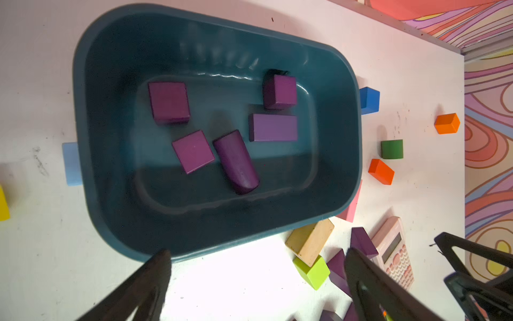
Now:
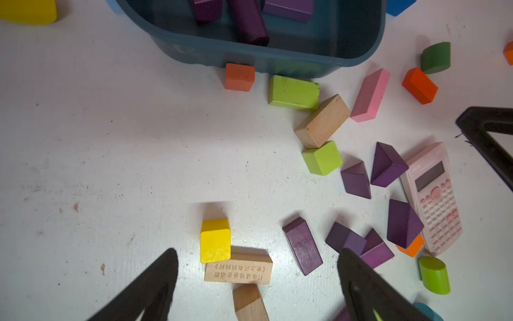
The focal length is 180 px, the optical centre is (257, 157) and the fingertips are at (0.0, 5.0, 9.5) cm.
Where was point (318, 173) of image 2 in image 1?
[310, 285]
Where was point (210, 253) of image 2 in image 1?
out of view
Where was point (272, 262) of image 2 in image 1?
out of view
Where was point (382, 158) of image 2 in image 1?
[357, 245]
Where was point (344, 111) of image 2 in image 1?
[329, 227]
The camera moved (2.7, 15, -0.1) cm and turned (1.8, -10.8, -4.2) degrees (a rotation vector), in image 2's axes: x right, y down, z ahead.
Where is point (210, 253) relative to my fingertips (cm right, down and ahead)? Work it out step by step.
Same point in image 1: out of view, so can't triangulate
Depth ≈ 17.5 cm
Right of the camera ≈ -4.6 cm
Down from the camera ≈ 8.7 cm
From the fingertips = (right, down, depth) - fingertips = (-4.6, 8.7, 17.5) - (0.0, 5.0, 9.5) = (-4.6, 3.7, 8.0) cm
If I closed now, would that point be between the fingertips? no
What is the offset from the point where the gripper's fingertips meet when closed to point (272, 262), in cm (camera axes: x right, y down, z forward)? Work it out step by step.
Same point in image 1: out of view, so can't triangulate
Depth ≈ 20.7 cm
Right of the camera ≈ 1.7 cm
Down from the camera ≈ 11.3 cm
From the fingertips = (right, down, depth) - fingertips = (1.7, 11.3, 20.7) - (0.0, 5.0, 9.5) = (1.7, 6.3, 11.2) cm
If I closed now, would that point be between the fingertips? no
